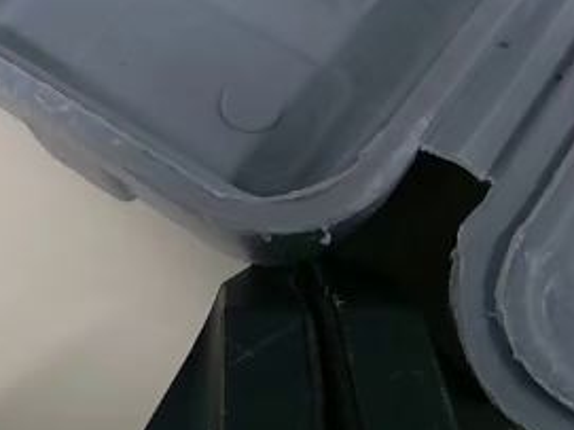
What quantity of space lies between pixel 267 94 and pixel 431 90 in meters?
0.027

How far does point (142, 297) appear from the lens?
3.83 inches

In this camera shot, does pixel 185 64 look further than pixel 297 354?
Yes

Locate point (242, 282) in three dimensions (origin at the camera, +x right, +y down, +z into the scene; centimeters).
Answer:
(-0.4, 0.6, 7.9)

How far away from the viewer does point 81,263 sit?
0.327 feet

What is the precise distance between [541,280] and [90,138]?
0.150 ft

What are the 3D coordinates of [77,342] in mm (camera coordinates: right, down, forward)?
(-25, 15, 98)

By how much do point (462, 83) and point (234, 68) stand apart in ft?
0.107

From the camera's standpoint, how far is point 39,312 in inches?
3.93

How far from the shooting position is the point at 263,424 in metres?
0.061

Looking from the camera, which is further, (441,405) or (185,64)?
(185,64)

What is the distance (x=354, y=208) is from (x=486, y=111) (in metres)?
0.016

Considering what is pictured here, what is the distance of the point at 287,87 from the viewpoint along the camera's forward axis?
0.104 metres

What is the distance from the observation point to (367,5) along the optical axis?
110 mm

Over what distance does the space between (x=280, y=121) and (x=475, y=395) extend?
4.6 centimetres

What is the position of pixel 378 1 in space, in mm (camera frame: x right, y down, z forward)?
(12, -28, 110)

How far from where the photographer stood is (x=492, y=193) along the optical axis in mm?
79

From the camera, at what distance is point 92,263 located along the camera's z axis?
9.9 centimetres

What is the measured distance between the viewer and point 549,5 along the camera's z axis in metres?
0.087

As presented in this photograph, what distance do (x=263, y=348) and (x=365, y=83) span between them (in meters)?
0.048
